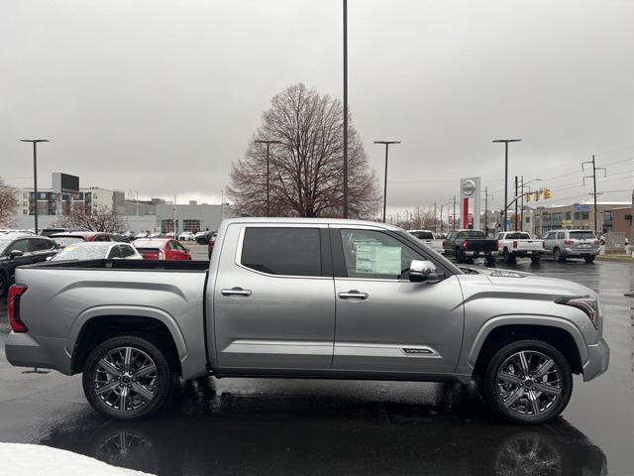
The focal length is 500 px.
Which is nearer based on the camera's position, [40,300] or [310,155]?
[40,300]

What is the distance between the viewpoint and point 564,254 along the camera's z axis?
95.8 feet

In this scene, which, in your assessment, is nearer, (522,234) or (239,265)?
(239,265)

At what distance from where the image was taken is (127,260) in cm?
619

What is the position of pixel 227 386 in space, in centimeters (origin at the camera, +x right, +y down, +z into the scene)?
(-103, 170, 577)

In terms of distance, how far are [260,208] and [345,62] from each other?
999 inches

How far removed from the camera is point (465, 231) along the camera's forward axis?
2922cm

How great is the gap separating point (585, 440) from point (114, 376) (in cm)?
419

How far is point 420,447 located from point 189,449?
1.88 m

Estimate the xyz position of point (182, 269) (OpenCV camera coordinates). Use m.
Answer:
(-1.56, 0.36, 5.82)

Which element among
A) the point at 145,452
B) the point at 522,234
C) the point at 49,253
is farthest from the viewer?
the point at 522,234

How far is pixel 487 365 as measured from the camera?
4.60 metres

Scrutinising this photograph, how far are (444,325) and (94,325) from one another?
321cm

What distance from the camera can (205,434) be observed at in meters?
4.37

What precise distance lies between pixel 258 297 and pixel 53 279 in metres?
1.88

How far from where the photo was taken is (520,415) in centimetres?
456

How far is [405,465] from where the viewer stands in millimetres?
3807

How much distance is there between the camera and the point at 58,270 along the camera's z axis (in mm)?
4656

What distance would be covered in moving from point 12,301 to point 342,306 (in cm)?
305

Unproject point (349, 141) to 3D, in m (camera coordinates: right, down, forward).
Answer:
(2.75, -8.24, 42.88)

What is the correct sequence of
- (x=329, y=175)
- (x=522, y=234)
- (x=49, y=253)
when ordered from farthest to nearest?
1. (x=329, y=175)
2. (x=522, y=234)
3. (x=49, y=253)

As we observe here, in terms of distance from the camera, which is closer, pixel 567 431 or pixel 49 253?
pixel 567 431

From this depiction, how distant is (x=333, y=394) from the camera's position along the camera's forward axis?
5.47 m
